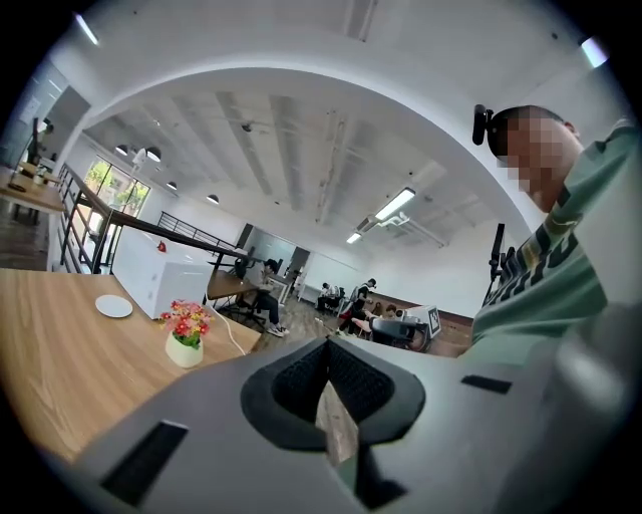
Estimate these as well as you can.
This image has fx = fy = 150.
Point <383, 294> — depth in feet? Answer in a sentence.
Relative to the camera, point <383, 294> sits at a depth of 14.8 ft.
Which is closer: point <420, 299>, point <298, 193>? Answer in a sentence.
Of point <420, 299> and point <298, 193>, the shallower in depth is point <420, 299>.
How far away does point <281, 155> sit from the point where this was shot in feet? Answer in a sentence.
As far as I can tell, point <281, 155> is 10.6 ft from the camera.
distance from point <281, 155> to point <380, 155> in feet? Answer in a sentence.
The distance separating point <281, 155> and point <380, 155> is roughly 7.7 ft.
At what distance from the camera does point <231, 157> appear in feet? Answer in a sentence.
Point <231, 157> lies at roughly 13.3 ft from the camera.
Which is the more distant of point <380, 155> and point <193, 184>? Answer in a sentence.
Of point <380, 155> and point <193, 184>, the one sitting further away is point <193, 184>.
